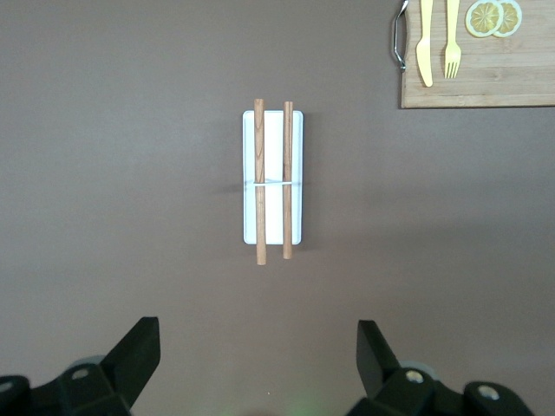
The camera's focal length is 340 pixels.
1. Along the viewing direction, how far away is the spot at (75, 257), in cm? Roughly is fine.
about 63 centimeters
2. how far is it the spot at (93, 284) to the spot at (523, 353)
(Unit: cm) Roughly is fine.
about 86 centimeters
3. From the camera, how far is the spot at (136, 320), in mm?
about 652 millimeters
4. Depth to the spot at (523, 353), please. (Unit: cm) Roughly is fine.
about 67 centimeters
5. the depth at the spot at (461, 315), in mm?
about 655 millimeters
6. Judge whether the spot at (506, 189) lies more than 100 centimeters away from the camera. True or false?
false
